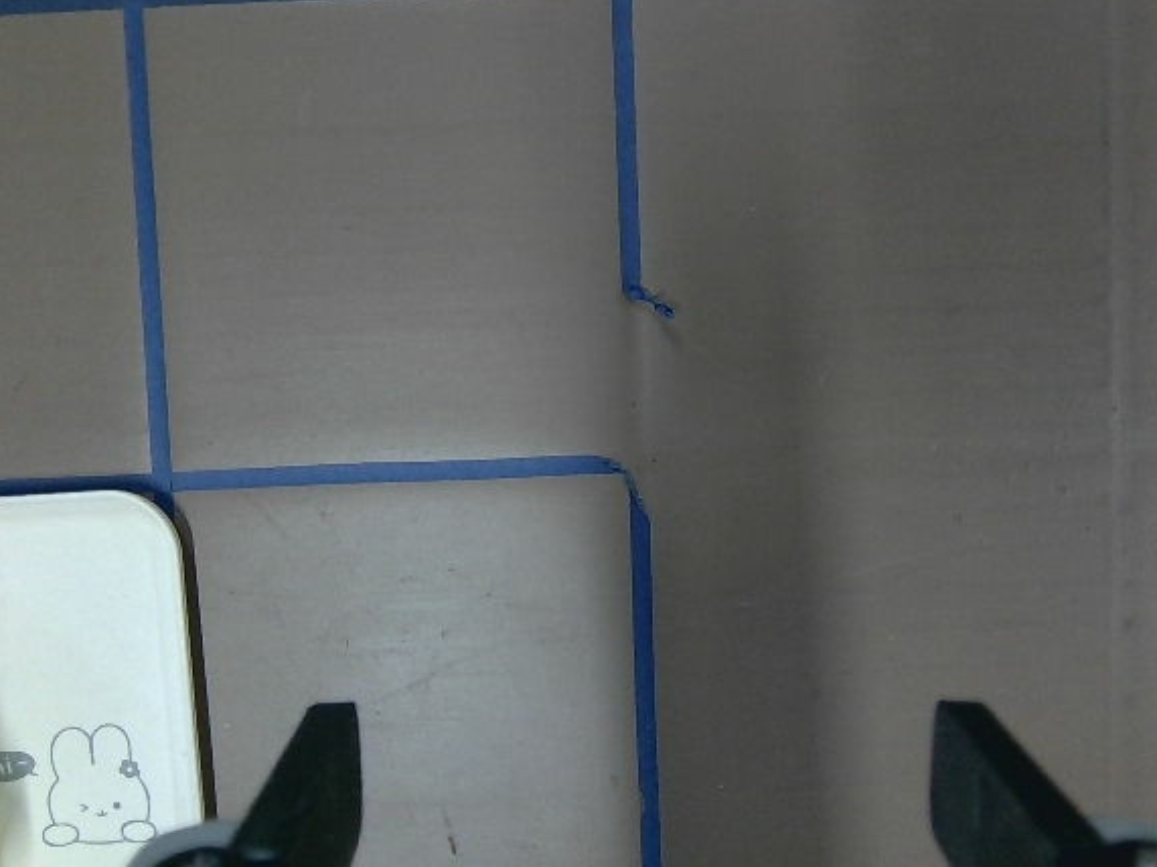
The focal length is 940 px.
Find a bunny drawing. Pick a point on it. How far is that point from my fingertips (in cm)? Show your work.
Where the fingertips would meet: at (655, 721), depth ≈ 16.0 cm
Bunny drawing: at (98, 801), depth ≈ 48.4 cm
Ahead = object depth − fingertip depth = 48.4 − 16.0 = 32.4 cm
Right of the fingertips ≈ -26.2 cm
Down from the fingertips ≈ 15.8 cm
Straight-line distance = √(ahead² + right² + down²) = √(32.4² + (-26.2)² + 15.8²) = 44.6 cm
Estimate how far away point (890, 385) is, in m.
0.471
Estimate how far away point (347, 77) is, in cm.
46.3
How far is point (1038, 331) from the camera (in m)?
0.469
